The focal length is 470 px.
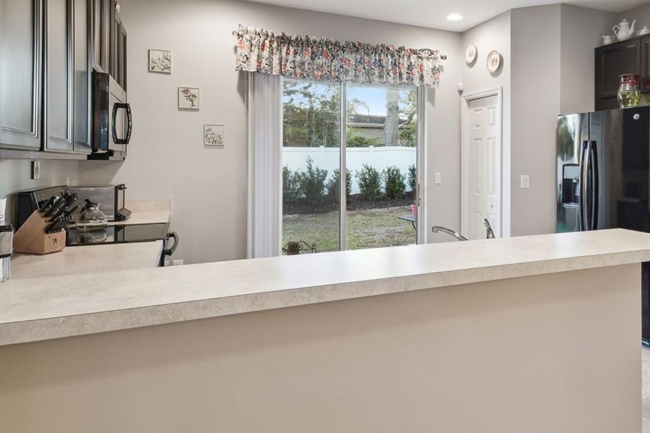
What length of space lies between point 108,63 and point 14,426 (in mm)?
2210

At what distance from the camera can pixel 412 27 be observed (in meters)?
4.63

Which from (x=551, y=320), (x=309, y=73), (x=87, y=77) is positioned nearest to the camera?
(x=551, y=320)

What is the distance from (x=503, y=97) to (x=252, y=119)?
2.29 metres

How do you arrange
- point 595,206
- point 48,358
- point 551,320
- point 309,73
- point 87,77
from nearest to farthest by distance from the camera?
1. point 48,358
2. point 551,320
3. point 87,77
4. point 595,206
5. point 309,73

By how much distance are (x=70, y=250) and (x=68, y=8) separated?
118 cm

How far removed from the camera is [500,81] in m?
4.15

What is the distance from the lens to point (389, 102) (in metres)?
4.75

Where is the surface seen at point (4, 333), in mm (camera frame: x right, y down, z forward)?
(-544, 195, 954)

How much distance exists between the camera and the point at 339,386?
1.31 meters

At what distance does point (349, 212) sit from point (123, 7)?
259cm

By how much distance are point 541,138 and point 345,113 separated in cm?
188

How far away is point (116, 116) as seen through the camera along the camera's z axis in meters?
3.01

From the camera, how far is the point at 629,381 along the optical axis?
1.66 meters

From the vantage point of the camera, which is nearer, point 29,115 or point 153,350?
point 153,350

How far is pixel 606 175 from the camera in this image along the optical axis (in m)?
3.38

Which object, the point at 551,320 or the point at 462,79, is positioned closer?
the point at 551,320

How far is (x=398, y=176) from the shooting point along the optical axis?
485cm

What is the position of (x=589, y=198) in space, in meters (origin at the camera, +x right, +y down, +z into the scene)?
(2.13, -0.14, 3.52)

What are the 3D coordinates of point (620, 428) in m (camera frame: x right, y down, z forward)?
(1.08, 0.77, 1.67)

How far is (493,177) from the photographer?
4420 mm

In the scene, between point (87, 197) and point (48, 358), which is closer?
point (48, 358)

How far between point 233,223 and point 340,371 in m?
3.16
